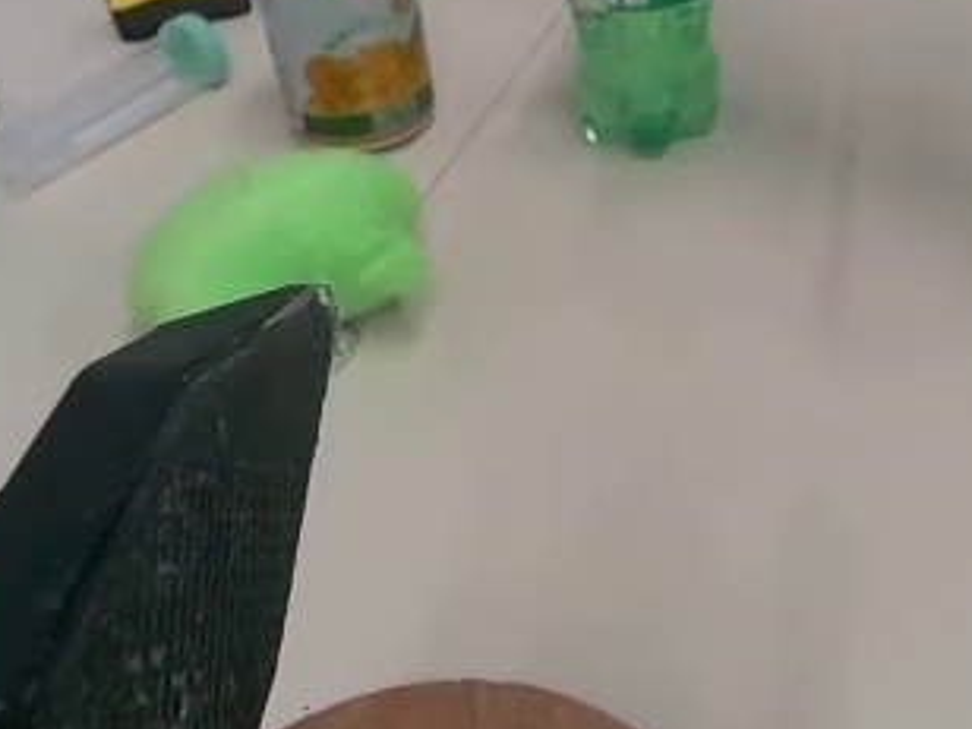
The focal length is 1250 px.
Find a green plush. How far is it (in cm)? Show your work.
Pixel: (301, 219)
Edge pixels: (139, 247), (413, 227)
Size in the image = sqrt((413 - 139)**2 + (247 - 227)**2) = 275 px
Physical size ~ 9.1 cm
Distance = focal length * physical size / size in the image = 1250 * 9.1 / 275 = 41.4 cm
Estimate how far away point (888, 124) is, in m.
0.526
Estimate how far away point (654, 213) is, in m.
0.485
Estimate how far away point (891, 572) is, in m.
0.336
